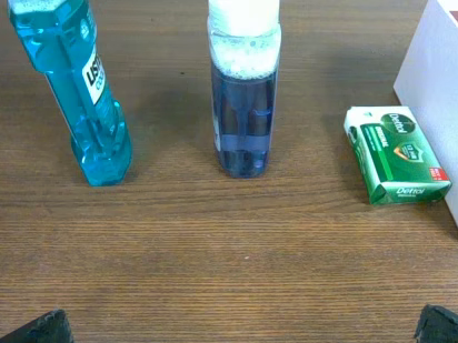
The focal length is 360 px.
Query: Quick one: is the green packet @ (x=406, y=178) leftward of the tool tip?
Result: no
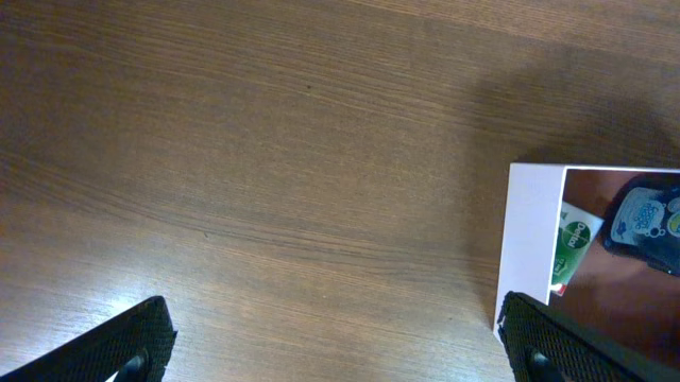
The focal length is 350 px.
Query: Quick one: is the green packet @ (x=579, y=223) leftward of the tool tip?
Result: no
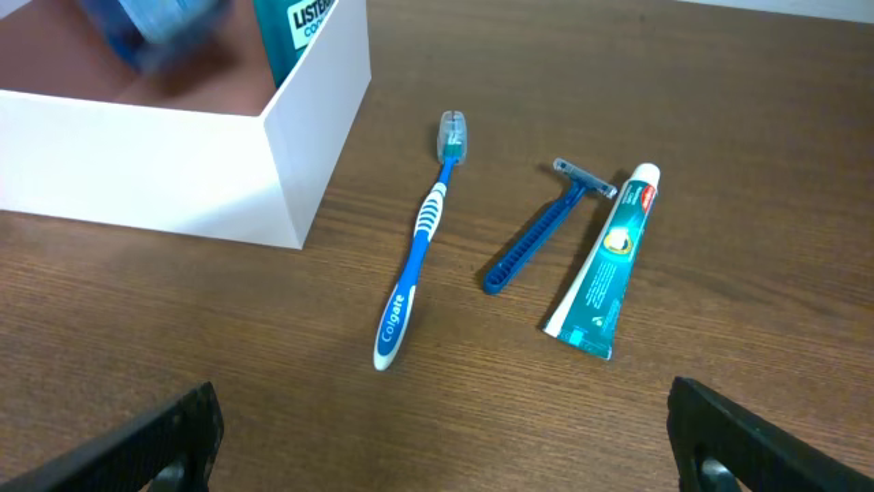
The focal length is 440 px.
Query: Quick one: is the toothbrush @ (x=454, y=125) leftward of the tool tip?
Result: no
